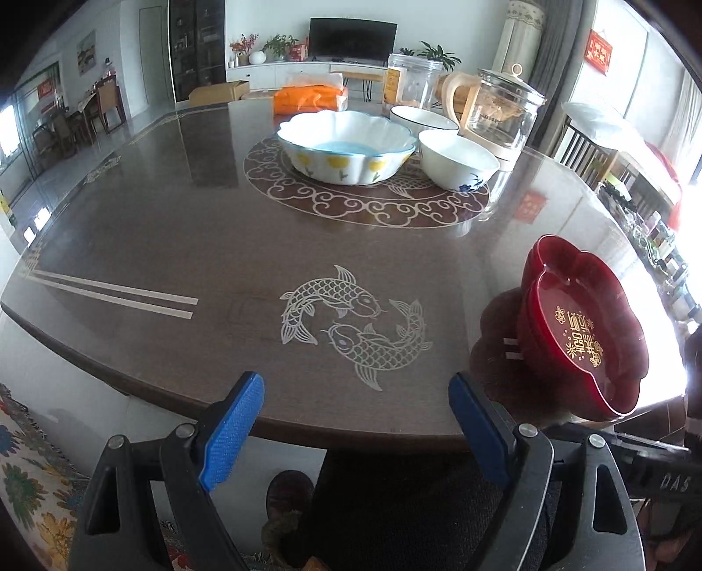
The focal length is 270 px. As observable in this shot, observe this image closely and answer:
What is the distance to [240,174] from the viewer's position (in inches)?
11.66

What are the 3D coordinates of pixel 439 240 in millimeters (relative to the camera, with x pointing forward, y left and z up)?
(257, -85, 62)

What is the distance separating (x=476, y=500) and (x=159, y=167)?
56.7cm

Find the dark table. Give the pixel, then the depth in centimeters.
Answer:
[184, 229], 23.4 centimeters

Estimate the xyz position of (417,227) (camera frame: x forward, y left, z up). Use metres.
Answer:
(0.263, -0.063, 0.076)

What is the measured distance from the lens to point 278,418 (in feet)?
0.49

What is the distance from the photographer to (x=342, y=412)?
0.519 ft

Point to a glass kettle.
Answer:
(500, 110)

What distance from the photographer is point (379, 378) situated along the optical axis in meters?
0.17

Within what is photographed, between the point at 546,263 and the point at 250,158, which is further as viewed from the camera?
the point at 250,158

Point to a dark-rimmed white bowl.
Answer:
(421, 119)

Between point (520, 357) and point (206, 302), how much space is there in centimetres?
25.8

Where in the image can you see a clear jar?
[413, 81]

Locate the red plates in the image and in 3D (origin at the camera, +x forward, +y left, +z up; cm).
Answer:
(579, 325), at (19.6, -21.9, -2.3)

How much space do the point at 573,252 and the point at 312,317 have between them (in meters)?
0.26

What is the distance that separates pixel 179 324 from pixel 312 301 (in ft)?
0.35

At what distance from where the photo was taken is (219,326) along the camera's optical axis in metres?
0.18

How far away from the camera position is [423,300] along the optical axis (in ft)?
0.70

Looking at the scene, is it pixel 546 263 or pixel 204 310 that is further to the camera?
pixel 546 263

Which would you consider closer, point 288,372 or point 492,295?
point 288,372

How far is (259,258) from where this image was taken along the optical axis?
21.9 centimetres

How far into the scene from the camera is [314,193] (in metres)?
0.28

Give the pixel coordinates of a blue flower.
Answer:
[456,160]
